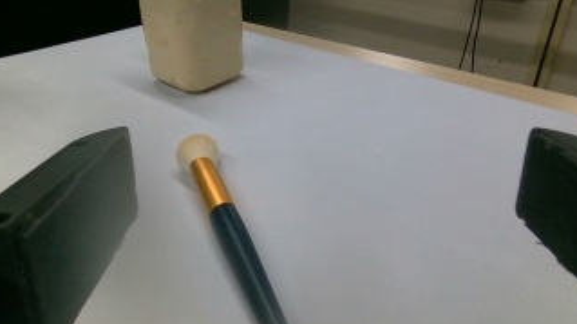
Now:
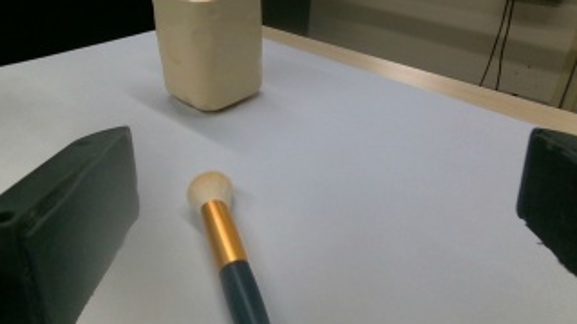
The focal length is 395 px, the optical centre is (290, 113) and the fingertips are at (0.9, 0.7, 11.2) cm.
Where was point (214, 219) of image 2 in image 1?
[202, 173]
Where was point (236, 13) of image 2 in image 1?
out of view
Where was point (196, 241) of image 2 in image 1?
[187, 197]
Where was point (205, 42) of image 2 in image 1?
[188, 23]
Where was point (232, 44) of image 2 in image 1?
[214, 26]
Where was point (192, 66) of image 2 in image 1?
[177, 47]
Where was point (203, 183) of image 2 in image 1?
[191, 144]
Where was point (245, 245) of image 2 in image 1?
[232, 195]
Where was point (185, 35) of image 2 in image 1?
[169, 17]
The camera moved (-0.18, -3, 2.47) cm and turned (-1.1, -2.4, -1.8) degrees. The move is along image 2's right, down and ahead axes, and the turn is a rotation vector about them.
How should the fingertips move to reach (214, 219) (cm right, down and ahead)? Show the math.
Same point in image 1: (202, 173)
Lens distortion: small
With the camera's turn undone = (202, 173) rotated by (1.1, 2.4, 1.8) degrees = (218, 162)
Shift in y = 162 - 219 = -57 px
Pixels from centre = 162 - 113 = 49 px
Depth = (focal length · move down - pixels from centre · move ahead) / shift = (395 · (-3) - 49 · 2.47) / (-57) = (-1185 - 121.03) / (-57) = -1306.03 / (-57) = 22.9 cm
Right of the camera = (x - centre x) · depth / focal length = (214 - 290) · 22.9 / 395 = -4.4 cm
Down from the camera = (y - centre y) · depth / focal length = (219 - 113) · 22.9 / 395 = 6.1 cm
Offset = (right, down, depth) - fingertips = (-4.4, 6.1, 22.9) - (0.9, 0.7, 11.2) = (-5.3, 5.4, 11.7) cm
Between the fingers? no
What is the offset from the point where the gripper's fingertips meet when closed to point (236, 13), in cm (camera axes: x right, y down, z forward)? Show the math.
Same point in image 1: out of view, so can't triangulate
Estimated depth ≈ 34.5 cm
Right of the camera = (x - centre x) · depth / focal length = (236 - 290) · 34.5 / 395 = -4.7 cm
Down from the camera = (y - centre y) · depth / focal length = (13 - 113) · 34.5 / 395 = -8.7 cm
Offset = (right, down, depth) - fingertips = (-4.7, -8.7, 34.5) - (0.9, 0.7, 11.2) = (-5.6, -9.4, 23.3) cm
Between the fingers? no
